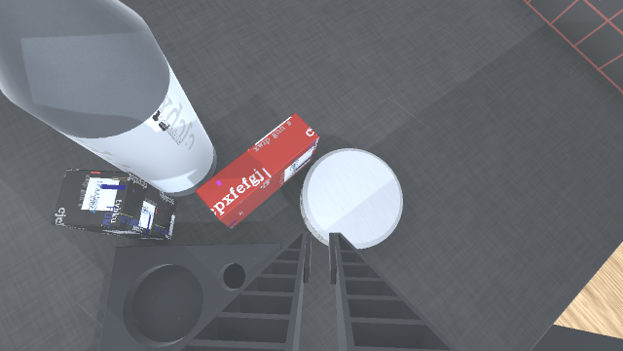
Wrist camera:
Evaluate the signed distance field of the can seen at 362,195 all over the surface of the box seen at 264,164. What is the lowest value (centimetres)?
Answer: 0.9 centimeters
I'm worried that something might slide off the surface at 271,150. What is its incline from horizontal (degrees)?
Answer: 0 degrees
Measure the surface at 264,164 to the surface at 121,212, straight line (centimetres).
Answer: 9.3 centimeters
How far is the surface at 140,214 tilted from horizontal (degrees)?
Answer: 90 degrees
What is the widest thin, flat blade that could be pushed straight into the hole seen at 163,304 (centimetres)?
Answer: 5.5 centimeters
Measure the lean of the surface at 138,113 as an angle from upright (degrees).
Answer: 0 degrees
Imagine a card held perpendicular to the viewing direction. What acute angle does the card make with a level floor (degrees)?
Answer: 18 degrees
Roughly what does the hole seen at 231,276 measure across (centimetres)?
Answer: 2.0 centimeters
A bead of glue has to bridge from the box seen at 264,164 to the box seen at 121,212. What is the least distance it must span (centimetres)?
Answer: 2.9 centimeters
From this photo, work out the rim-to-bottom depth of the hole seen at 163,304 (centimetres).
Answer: 1.3 centimeters
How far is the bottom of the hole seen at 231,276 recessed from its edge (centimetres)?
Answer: 2.0 centimeters
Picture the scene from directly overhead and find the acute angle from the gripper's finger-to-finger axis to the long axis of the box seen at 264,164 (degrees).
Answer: 45 degrees
